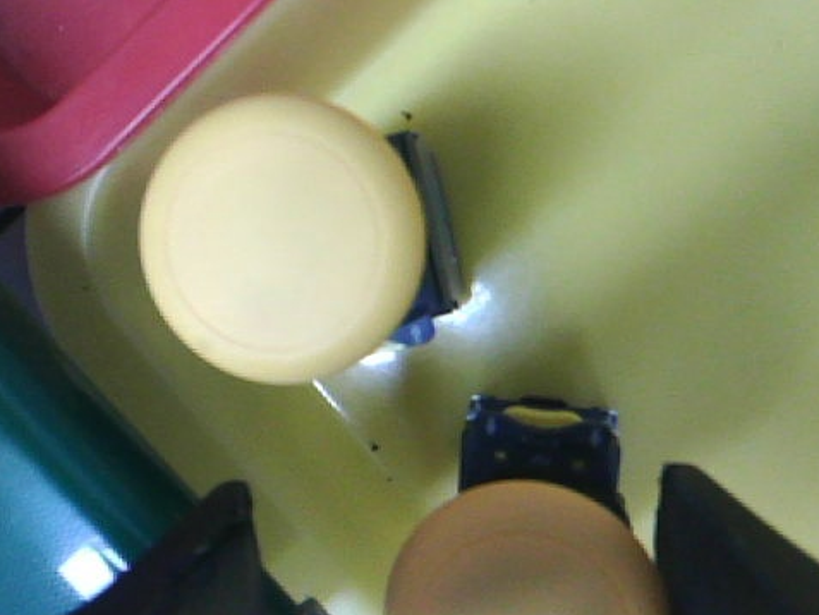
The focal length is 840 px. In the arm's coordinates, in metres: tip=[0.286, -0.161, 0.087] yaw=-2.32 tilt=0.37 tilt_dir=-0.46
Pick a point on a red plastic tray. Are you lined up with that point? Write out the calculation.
Red plastic tray: at (54, 31)
Where the gripper would land: (470, 540)
Offset right in the picture ≈ -0.098 m
Offset up in the picture ≈ 0.096 m
Picture right, in the arm's axes = (cos(yaw), sin(yaw)) = (cos(-2.32), sin(-2.32)) = (-0.681, -0.732)
Picture up, in the arm's axes = (-sin(yaw), cos(yaw)) = (0.732, -0.681)
Move = offset right × picture right + offset up × picture up = -0.098 × (-0.681, -0.732) + 0.096 × (0.732, -0.681) = (0.137, 0.006) m
Goal = tip + move = (0.286, -0.161) + (0.137, 0.006) = (0.423, -0.155) m
Length of the move = √(0.137² + 0.006²) = 0.137 m
Lined up (within 0.02 m)? 0.137 ≥ 0.02, so no
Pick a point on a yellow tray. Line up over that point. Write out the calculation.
Yellow tray: at (715, 131)
Where the gripper would land: (470, 540)
Offset right in the picture ≈ 0.046 m
Offset up in the picture ≈ 0.068 m
Picture right, in the arm's axes = (cos(yaw), sin(yaw)) = (cos(-2.32), sin(-2.32)) = (-0.681, -0.732)
Picture up, in the arm's axes = (-sin(yaw), cos(yaw)) = (0.732, -0.681)
Move = offset right × picture right + offset up × picture up = 0.046 × (-0.681, -0.732) + 0.068 × (0.732, -0.681) = (0.018, -0.080) m
Goal = tip + move = (0.286, -0.161) + (0.018, -0.080) = (0.304, -0.241) m
Length of the move = √(0.018² + (-0.080)²) = 0.082 m
Lined up before the move (within 0.02 m)? 0.082 ≥ 0.02, so no
